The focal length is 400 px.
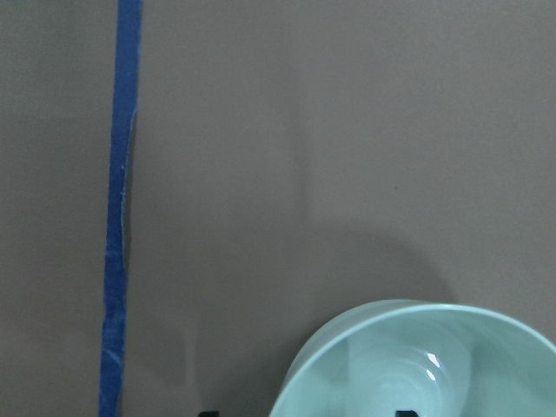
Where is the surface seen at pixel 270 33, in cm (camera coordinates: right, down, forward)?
(-0.3, -7.3, 16.5)

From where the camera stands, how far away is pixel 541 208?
0.17 m

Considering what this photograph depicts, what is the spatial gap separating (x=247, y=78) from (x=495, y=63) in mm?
105

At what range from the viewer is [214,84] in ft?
0.54

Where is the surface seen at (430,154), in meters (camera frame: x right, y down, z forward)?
(0.064, -0.024, 0.171)

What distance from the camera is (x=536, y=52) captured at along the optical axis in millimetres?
170

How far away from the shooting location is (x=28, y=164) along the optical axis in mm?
165

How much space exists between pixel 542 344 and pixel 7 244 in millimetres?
210

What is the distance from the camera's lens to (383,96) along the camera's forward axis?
0.17 metres

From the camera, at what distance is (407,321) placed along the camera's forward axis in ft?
0.56

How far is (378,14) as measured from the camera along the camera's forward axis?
0.17m

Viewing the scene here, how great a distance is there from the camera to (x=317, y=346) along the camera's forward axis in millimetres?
153

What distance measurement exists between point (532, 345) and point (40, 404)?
19.9 centimetres

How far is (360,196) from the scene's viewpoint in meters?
0.17

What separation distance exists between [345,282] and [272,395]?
5.8cm

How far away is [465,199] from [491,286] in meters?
0.04

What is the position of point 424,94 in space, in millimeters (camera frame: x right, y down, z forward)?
(61, -49, 170)

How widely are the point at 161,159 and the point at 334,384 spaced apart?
0.394 feet
